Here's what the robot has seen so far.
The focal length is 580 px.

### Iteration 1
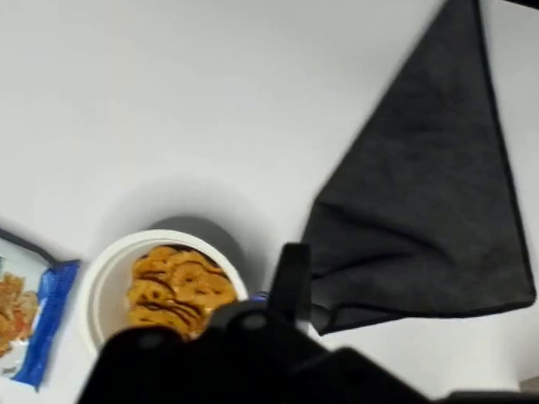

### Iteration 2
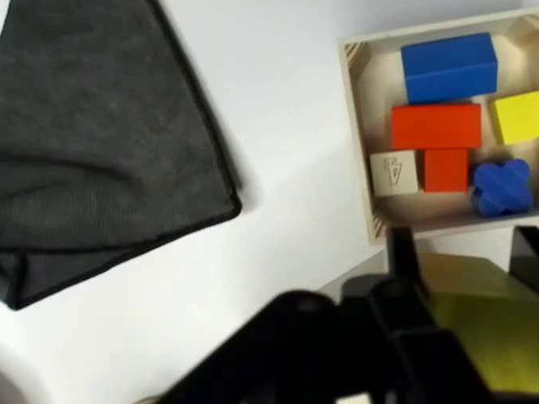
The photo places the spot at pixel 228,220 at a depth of 0.451m.
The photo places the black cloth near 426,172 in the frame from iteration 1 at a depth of 0.512m.
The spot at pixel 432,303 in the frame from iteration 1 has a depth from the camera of 0.490m.
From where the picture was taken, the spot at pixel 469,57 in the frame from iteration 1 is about 0.486m away.
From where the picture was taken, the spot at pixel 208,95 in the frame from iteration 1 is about 0.556m away.
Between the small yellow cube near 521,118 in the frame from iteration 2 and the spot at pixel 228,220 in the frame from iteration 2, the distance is 0.225m.
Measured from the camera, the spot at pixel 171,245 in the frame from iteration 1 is 0.553m away.
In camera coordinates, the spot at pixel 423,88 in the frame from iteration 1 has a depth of 0.500m.
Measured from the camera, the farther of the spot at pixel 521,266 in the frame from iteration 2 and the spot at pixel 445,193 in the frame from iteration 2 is the spot at pixel 445,193 in the frame from iteration 2.
